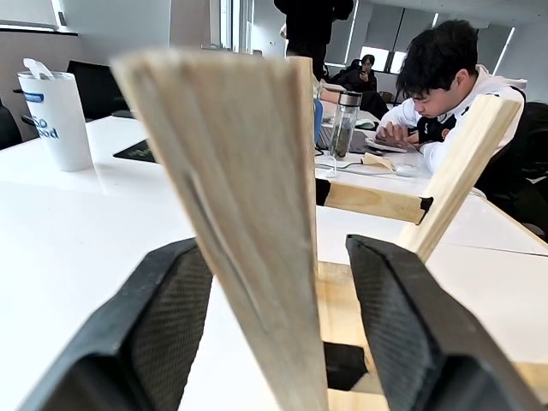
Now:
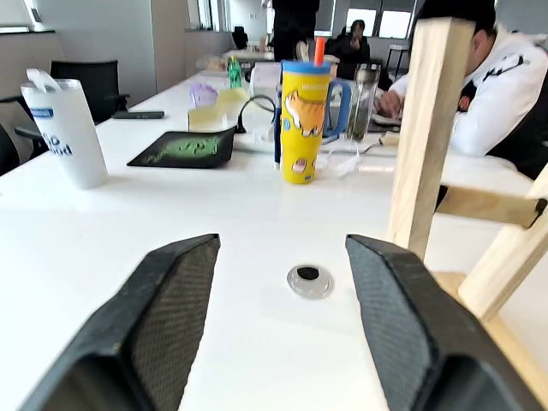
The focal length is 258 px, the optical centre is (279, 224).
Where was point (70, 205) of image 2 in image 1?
[48, 183]
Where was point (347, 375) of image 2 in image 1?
hidden
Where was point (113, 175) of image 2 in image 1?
[97, 163]
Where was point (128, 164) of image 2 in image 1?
[114, 155]
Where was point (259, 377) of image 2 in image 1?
hidden
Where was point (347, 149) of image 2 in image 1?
[326, 164]
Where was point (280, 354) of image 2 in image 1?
hidden
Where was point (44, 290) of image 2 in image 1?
[0, 250]
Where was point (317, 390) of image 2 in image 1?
[222, 360]
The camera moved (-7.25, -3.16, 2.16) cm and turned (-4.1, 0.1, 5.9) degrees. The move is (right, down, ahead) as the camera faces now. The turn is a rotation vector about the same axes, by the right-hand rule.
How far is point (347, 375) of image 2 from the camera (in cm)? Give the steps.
Same point in image 1: hidden, so can't triangulate
Depth by eye ≈ 23.6 cm
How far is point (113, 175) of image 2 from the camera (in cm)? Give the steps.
Same point in image 1: (97, 163)
Lens distortion: small
With the camera's turn undone = (97, 163) rotated by (4.1, -0.1, -5.9) degrees = (87, 163)
Parallax in x = 87 - 113 = -26 px
Pixels from centre = 87 - 279 = -192 px
Depth = (focal length · move right - pixels from centre · move ahead) / parallax = (258 · (-7.25) - (-192) · 2.16) / (-26) = (-1870.5 - (-414.72)) / (-26) = -1455.78 / (-26) = 56.0 cm
